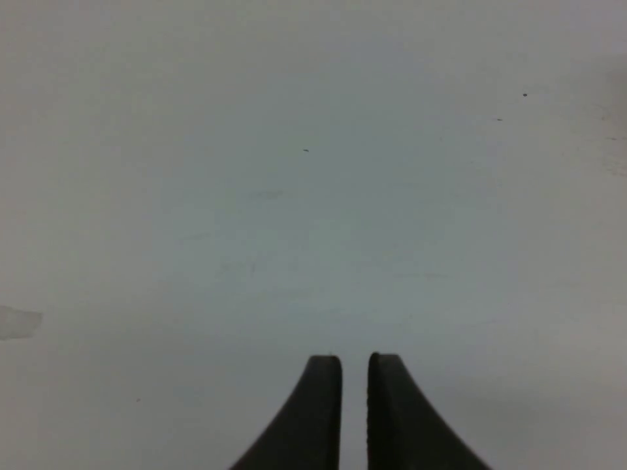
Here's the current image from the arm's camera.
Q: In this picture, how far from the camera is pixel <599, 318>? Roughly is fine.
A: Estimated at 28 cm.
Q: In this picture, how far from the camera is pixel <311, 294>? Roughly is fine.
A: Estimated at 28 cm.
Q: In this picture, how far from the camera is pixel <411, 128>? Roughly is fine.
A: Estimated at 39 cm.
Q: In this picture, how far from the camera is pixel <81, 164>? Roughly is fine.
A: Estimated at 34 cm.
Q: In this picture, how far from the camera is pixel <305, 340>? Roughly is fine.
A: Estimated at 26 cm.
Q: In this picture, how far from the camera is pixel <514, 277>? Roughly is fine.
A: Estimated at 30 cm.
